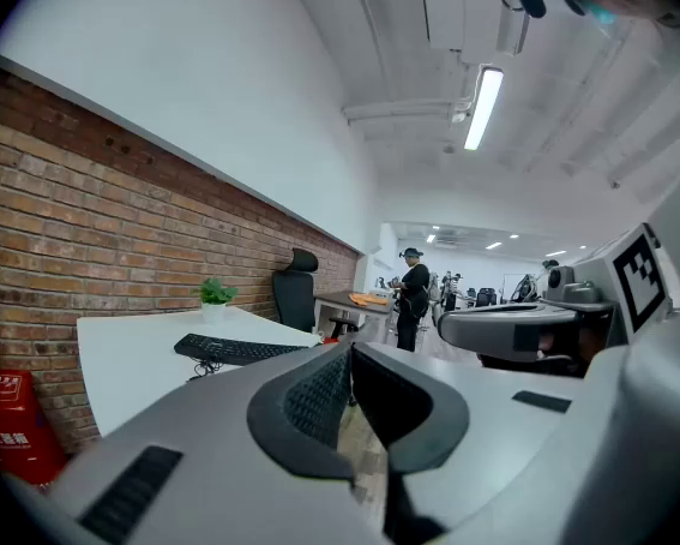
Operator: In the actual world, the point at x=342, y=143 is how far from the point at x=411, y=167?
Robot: Approximately 5.9 feet
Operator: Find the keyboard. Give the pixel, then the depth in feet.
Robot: x=239, y=349, 1.8 feet
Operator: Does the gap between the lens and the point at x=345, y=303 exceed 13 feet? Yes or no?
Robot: No
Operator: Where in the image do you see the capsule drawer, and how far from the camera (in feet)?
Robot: Not in view
